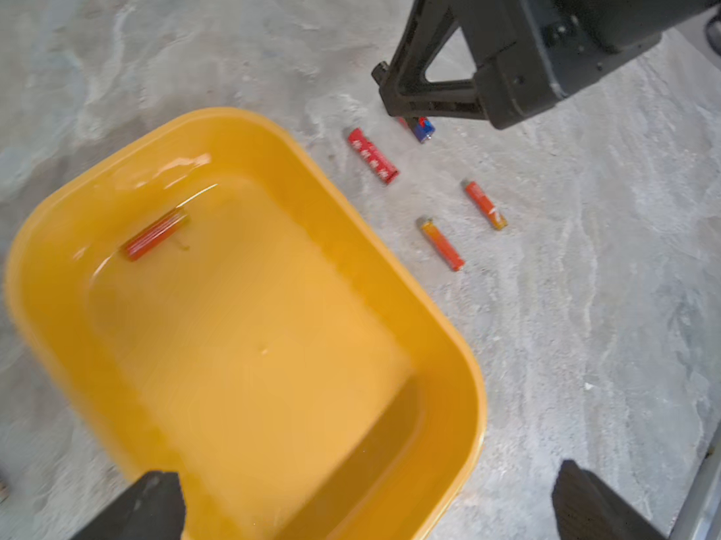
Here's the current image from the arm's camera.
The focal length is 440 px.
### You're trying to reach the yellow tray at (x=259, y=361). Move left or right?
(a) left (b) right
(a) left

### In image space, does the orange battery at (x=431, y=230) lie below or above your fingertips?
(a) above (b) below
(a) above

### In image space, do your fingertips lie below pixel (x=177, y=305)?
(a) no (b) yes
(b) yes

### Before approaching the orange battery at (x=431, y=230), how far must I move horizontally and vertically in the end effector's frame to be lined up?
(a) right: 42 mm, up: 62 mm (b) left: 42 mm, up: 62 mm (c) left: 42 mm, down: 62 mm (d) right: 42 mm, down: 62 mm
(d) right: 42 mm, down: 62 mm

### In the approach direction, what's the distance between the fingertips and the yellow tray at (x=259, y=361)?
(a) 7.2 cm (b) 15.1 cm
(b) 15.1 cm

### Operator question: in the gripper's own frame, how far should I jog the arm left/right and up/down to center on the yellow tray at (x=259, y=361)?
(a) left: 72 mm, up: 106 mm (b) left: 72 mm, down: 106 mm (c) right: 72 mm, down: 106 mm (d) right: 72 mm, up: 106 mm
(b) left: 72 mm, down: 106 mm

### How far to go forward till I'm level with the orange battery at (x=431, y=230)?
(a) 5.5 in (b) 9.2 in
(b) 9.2 in

